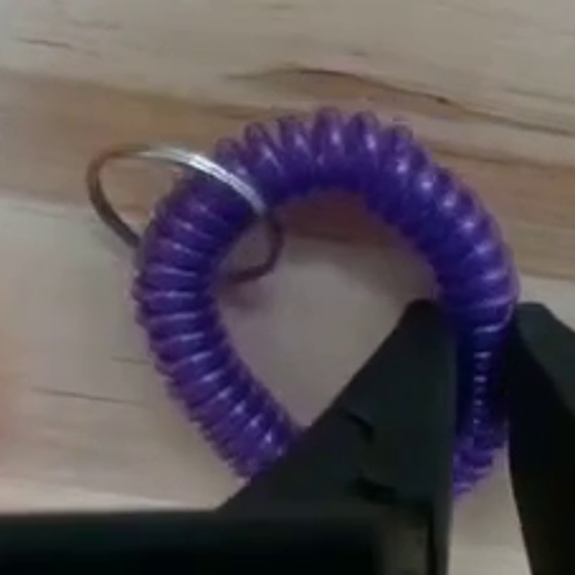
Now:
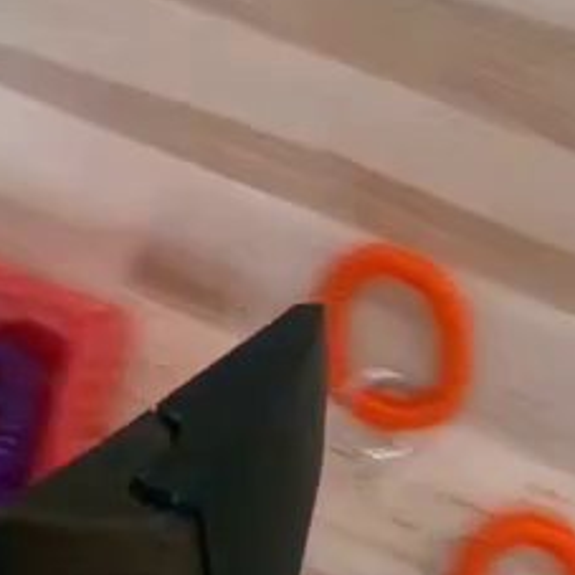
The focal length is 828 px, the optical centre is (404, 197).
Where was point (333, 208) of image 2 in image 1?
out of view
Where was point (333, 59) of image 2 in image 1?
out of view
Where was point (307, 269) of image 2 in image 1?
out of view
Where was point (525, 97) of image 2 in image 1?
out of view
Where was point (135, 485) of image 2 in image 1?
on the gripper
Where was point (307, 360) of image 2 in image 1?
on the gripper
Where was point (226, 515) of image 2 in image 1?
on the gripper
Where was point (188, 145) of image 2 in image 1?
out of view
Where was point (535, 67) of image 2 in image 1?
out of view
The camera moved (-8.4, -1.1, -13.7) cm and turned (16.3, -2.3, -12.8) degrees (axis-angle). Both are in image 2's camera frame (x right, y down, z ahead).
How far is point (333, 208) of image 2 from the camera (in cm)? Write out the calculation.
Match in image 1: out of view, so can't triangulate
Estimated depth ~ 24.3 cm
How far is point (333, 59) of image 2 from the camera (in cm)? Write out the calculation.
Match in image 1: out of view, so can't triangulate
Estimated depth ~ 24.2 cm
